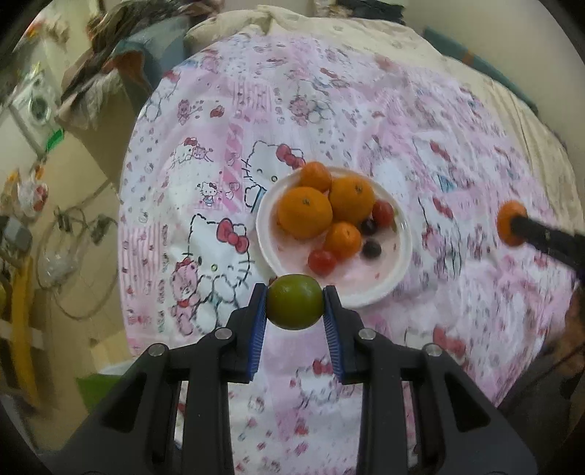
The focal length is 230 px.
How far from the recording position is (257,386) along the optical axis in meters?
0.187

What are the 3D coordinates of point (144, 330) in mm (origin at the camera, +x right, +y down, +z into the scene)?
(-193, 124, 224)

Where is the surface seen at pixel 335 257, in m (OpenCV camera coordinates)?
(0.048, 0.027, 0.256)

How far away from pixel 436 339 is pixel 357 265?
14.6cm

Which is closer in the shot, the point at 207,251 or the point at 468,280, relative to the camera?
the point at 207,251

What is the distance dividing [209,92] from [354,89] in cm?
32.3

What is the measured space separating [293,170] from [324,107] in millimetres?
165

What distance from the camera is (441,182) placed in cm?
33.8

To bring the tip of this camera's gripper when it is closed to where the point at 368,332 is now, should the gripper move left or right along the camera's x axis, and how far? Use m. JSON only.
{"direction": "right", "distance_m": 0.029}

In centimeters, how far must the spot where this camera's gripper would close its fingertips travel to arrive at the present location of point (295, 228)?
12.9

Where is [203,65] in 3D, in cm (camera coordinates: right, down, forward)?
(-18.5, -34.4, 33.5)

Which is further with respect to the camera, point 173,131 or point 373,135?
point 373,135

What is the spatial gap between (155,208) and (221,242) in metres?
0.122

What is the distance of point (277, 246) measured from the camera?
26.3 centimetres

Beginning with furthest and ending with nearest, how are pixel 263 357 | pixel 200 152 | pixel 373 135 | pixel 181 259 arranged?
pixel 373 135, pixel 200 152, pixel 181 259, pixel 263 357

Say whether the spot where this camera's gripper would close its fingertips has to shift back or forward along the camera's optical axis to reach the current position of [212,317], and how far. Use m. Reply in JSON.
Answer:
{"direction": "forward", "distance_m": 0.080}

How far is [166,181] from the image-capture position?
0.927ft

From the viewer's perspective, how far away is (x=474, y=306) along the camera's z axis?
0.769 feet

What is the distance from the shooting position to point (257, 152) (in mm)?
326

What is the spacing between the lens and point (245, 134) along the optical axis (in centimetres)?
33.7

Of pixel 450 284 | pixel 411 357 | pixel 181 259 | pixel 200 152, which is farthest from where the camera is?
pixel 200 152

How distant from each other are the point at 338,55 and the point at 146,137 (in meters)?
0.619

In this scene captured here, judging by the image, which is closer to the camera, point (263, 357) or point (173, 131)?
point (263, 357)

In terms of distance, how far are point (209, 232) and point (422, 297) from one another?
27.7 centimetres

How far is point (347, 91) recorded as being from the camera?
0.435m

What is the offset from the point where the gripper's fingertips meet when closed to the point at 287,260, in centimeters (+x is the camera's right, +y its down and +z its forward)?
(-0.7, -0.5, 12.7)

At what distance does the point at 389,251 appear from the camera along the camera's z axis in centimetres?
27.6
